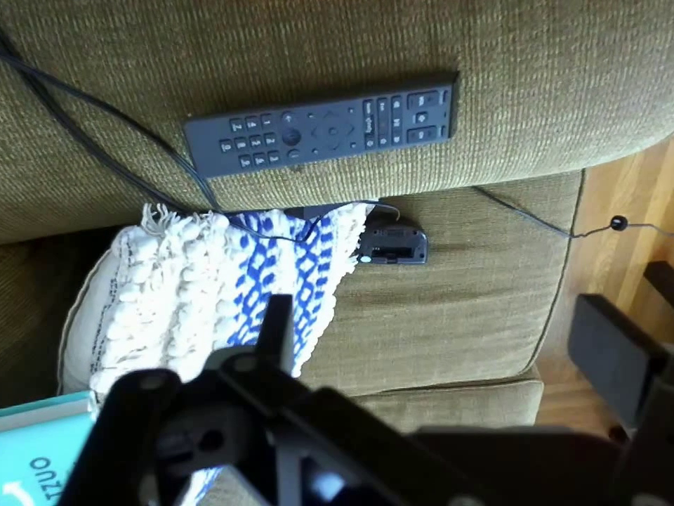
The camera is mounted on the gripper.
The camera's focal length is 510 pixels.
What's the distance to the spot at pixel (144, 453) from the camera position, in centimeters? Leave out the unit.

8.7

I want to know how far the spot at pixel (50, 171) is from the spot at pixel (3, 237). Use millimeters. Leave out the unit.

107

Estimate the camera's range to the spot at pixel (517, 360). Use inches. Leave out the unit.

36.3

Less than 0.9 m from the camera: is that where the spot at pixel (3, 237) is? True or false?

True

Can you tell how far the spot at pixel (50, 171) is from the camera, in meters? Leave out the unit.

0.356

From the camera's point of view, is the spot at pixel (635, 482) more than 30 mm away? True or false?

True

